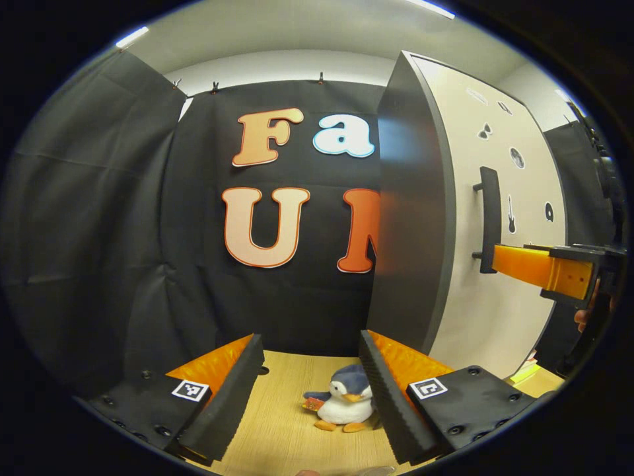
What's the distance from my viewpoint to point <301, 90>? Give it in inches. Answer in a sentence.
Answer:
The distance between the lens and point <301, 90> is 30.0 inches.
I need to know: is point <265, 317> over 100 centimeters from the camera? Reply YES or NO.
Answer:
NO.
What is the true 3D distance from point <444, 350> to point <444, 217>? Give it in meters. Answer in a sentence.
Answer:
The straight-line distance between point <444, 350> and point <444, 217> is 0.232 meters.
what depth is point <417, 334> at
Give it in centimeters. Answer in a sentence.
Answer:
The distance from the camera to point <417, 334> is 28.6 centimeters.
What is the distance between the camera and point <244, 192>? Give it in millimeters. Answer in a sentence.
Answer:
In camera coordinates, point <244, 192> has a depth of 715 millimeters.
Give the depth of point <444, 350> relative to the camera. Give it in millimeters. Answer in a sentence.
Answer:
Seen from the camera, point <444, 350> lies at a depth of 241 millimeters.
